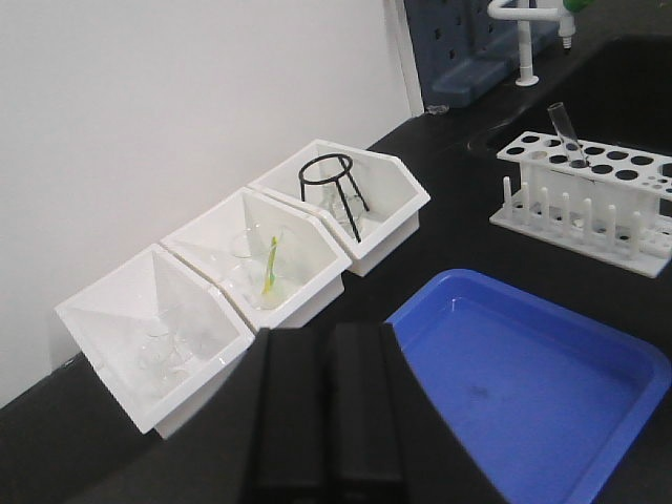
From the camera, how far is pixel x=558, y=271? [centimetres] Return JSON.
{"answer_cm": 64.6}
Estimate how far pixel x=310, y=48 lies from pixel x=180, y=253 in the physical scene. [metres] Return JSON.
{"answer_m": 0.426}
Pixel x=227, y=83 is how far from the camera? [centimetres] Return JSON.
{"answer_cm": 81.8}
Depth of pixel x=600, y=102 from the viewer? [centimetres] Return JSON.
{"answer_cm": 116.0}
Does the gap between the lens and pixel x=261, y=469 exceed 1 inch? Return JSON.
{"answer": true}
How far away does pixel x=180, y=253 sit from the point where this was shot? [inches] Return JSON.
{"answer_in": 28.1}
